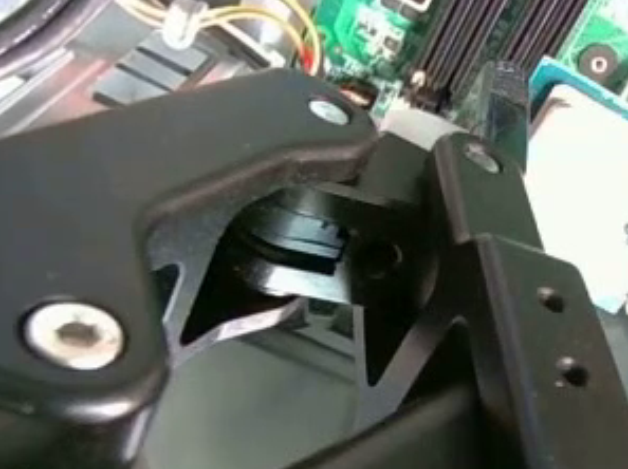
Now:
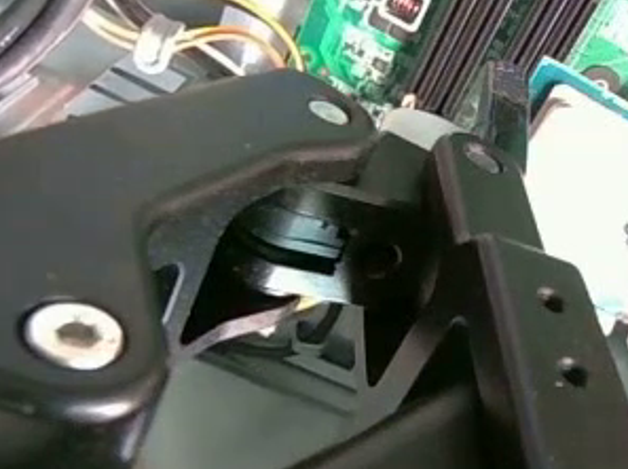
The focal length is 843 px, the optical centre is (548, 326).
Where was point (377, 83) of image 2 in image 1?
[388, 61]
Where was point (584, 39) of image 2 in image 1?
[584, 18]
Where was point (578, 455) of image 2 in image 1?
on the gripper
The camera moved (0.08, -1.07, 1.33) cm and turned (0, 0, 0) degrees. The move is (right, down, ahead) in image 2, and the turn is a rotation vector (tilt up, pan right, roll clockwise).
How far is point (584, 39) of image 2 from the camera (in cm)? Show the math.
In image 1: (584, 18)
Lens distortion: small
With the camera's turn undone = (584, 18) rotated by (0, 0, 0) degrees = (584, 18)
Parallax in y = 18 - 39 = -21 px
Pixels from centre = 18 - 326 = -308 px
Depth = (focal length * move down - pixels from centre * move ahead) / parallax = (843 * (-1.07) - (-308) * 1.33) / (-21) = (-902.01 - (-409.64)) / (-21) = -492.37 / (-21) = 23.4 cm
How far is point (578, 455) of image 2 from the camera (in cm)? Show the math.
In image 1: it moves with the camera, so can't triangulate
Depth ~ 7.4 cm
